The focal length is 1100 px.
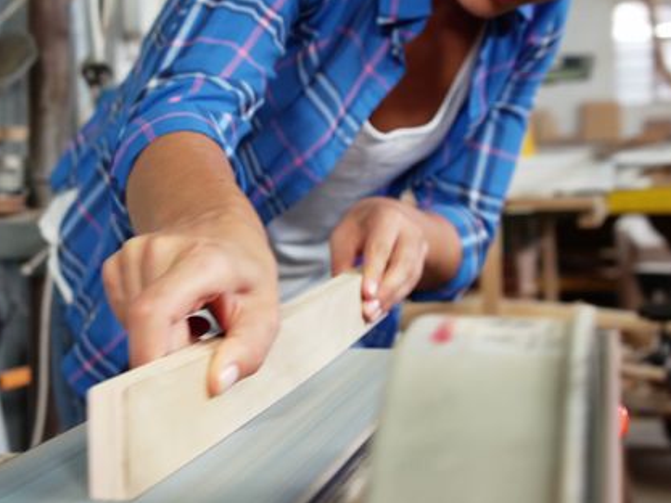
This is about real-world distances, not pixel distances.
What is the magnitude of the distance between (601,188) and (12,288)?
2.32 meters

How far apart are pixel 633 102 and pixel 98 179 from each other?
7.71 m

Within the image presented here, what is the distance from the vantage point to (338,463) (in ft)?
1.84

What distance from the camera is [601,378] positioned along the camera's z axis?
396 mm

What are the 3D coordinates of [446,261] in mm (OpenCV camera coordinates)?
(112, 9, 1137)

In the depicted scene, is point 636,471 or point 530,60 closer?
point 530,60

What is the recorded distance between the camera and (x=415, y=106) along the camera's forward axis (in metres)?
1.19

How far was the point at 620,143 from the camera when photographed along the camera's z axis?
4.31 metres

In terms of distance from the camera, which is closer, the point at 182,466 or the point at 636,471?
the point at 182,466

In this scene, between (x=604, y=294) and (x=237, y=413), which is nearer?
(x=237, y=413)

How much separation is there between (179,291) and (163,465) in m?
0.09

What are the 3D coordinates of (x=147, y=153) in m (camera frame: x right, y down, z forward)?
(-0.13, -0.07, 0.72)

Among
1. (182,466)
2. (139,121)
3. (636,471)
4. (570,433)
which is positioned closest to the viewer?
(570,433)

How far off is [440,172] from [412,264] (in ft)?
1.01

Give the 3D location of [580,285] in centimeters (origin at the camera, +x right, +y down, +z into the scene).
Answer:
(128, 17, 591)

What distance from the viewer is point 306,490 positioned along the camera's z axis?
19.7 inches

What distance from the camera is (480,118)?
47.8 inches

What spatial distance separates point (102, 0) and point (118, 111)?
118 cm

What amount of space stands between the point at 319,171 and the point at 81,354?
0.96ft

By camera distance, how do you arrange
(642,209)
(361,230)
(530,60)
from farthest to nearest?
(642,209) > (530,60) > (361,230)

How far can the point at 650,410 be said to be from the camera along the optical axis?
10.9ft

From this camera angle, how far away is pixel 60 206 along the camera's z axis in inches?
48.4

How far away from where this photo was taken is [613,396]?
1.30 ft
